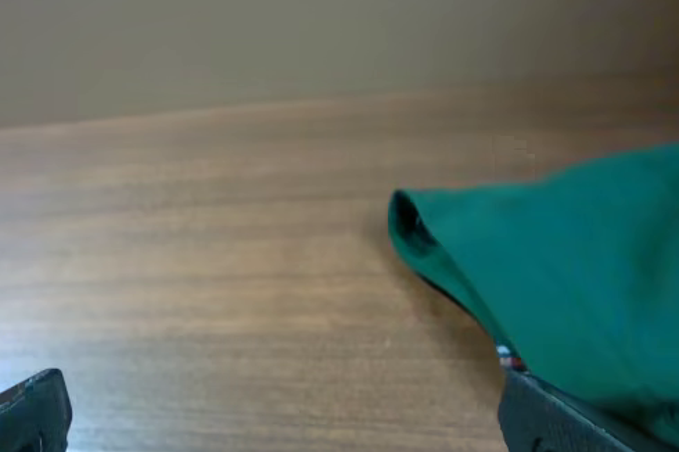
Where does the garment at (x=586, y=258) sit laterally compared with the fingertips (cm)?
16.4 centimetres right
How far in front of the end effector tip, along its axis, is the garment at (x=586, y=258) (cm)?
15.2 centimetres
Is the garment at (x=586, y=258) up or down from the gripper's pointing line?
down
